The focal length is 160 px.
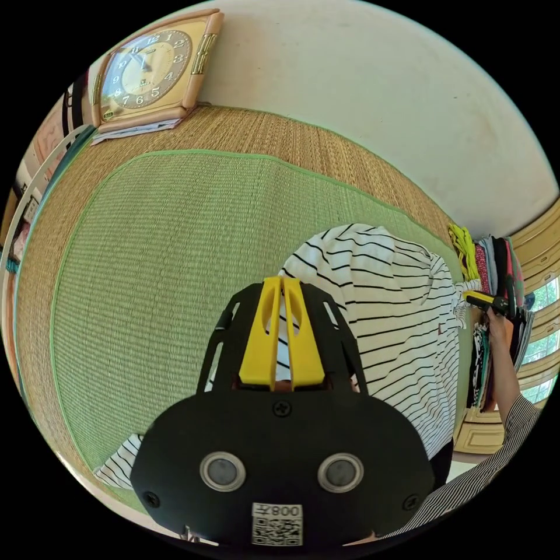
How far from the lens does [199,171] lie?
228 mm

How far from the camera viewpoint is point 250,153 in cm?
26.8

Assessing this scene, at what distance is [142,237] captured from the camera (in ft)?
0.591

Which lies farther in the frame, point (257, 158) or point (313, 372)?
point (257, 158)

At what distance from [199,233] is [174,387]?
0.206m

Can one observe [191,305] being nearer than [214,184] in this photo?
Yes

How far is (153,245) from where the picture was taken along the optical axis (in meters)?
0.184

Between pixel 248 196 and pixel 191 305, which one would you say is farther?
pixel 248 196

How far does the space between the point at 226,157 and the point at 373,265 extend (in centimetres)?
34.2

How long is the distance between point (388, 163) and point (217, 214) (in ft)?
2.238

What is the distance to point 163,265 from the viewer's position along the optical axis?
0.600ft

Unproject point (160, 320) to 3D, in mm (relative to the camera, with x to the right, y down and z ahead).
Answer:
(-150, 43, 168)

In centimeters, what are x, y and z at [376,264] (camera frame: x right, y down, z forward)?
(17.2, -3.8, 26.8)

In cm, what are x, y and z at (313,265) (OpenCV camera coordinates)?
(4.6, -2.9, 22.9)

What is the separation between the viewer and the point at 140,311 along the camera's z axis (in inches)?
6.39

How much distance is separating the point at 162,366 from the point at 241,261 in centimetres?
17.1

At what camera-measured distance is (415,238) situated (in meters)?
0.365

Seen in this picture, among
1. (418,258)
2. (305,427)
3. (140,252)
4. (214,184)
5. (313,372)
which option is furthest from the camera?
(418,258)

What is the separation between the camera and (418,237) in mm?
377

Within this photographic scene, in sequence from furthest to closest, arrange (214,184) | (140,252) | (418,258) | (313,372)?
(418,258) > (214,184) > (140,252) > (313,372)

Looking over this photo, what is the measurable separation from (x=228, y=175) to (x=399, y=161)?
0.667m

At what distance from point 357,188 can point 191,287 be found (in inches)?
16.17

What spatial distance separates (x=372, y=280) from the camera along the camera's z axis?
261 mm
